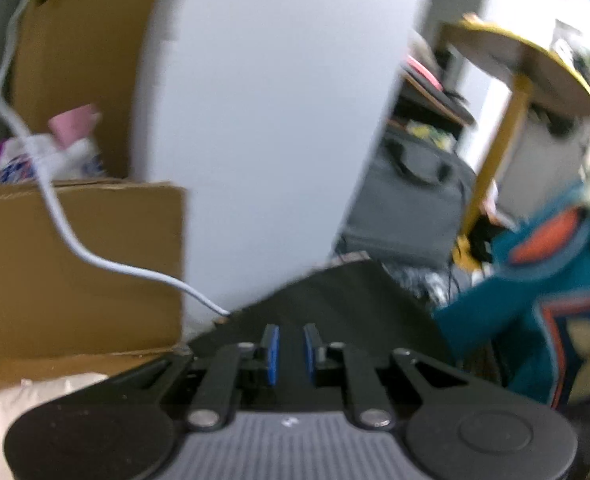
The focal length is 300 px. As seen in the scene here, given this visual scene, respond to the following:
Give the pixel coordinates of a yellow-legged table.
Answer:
(522, 62)

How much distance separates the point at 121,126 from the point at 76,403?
546 mm

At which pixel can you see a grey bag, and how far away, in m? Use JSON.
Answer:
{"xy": [411, 205], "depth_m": 0.617}

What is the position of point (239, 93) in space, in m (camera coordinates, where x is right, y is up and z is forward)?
(-0.047, 0.126, 0.227)

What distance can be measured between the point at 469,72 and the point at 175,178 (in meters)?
1.895

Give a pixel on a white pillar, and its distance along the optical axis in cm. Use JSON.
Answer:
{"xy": [273, 122], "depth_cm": 25.9}

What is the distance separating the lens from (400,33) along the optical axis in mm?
258

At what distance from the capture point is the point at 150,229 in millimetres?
238

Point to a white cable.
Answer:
(55, 217)

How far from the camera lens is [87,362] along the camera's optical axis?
245mm

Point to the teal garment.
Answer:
[549,300]

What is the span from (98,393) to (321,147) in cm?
29.6

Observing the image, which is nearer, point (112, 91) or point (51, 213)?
point (51, 213)

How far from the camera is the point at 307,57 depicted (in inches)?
9.25

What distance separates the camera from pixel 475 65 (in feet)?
2.812

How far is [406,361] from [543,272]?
241 mm

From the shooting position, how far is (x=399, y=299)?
1.068 feet

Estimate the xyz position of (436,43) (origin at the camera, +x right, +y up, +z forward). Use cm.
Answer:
(146.5, 208.9, 229.5)

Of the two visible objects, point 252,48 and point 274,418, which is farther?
point 252,48

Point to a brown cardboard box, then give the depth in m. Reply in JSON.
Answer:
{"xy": [75, 268], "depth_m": 0.217}

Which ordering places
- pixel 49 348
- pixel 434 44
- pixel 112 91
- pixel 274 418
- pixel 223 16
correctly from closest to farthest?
pixel 274 418, pixel 223 16, pixel 49 348, pixel 112 91, pixel 434 44

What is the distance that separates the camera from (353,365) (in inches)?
3.38

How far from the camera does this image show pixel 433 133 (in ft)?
2.114
